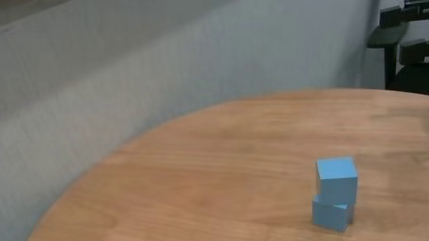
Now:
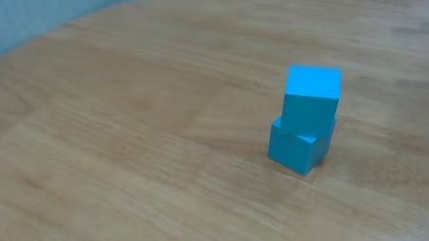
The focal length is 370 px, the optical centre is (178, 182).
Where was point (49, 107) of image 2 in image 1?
[130, 217]
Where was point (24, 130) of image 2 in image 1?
[118, 237]
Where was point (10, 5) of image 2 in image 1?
[78, 145]
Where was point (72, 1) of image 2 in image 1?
[118, 133]
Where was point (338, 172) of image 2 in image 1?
[367, 225]
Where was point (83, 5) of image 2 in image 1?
[125, 134]
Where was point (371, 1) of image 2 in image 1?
[344, 98]
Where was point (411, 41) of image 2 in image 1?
[384, 123]
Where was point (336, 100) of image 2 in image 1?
[356, 178]
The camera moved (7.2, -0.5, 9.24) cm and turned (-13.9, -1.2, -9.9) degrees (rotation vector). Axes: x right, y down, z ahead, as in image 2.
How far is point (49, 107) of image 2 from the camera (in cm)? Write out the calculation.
Same point in image 1: (130, 217)
Lens distortion: small
With the camera's turn undone = (130, 217) rotated by (13.9, 1.2, 9.9) degrees = (140, 119)
Shift in x = 140 - 49 = 91 px
Pixels from centre = 140 - 178 = -38 px
Depth = (focal length * move right - pixels from centre * move ahead) / shift = (370 * 7.2 - (-38) * 9.24) / 91 = (2664 - (-351.12)) / 91 = 3015.12 / 91 = 33.1 cm
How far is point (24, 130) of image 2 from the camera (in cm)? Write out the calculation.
Same point in image 1: (118, 237)
Lens distortion: small
With the camera's turn undone = (118, 237) rotated by (13.9, 1.2, 9.9) degrees = (125, 137)
Shift in x = 125 - 24 = 101 px
Pixels from centre = 125 - 178 = -53 px
Depth = (focal length * move right - pixels from centre * move ahead) / shift = (370 * 7.2 - (-53) * 9.24) / 101 = (2664 - (-489.72)) / 101 = 3153.72 / 101 = 31.2 cm
